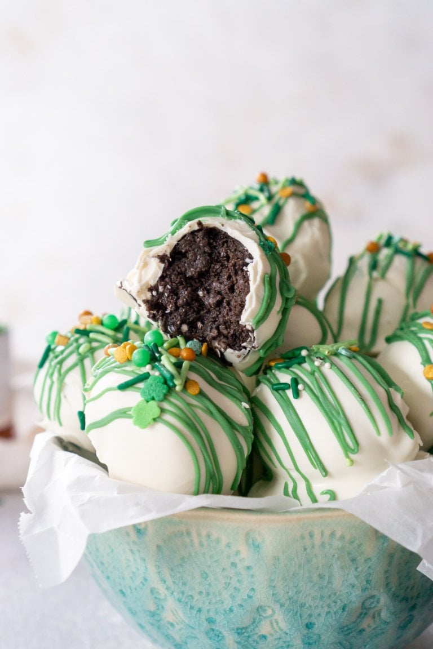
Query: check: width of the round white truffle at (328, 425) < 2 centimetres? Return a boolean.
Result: false
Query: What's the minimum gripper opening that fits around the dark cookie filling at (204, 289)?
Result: 2.3 centimetres
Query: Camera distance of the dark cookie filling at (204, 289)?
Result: 26.7 centimetres
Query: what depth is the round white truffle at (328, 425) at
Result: 25.9 centimetres
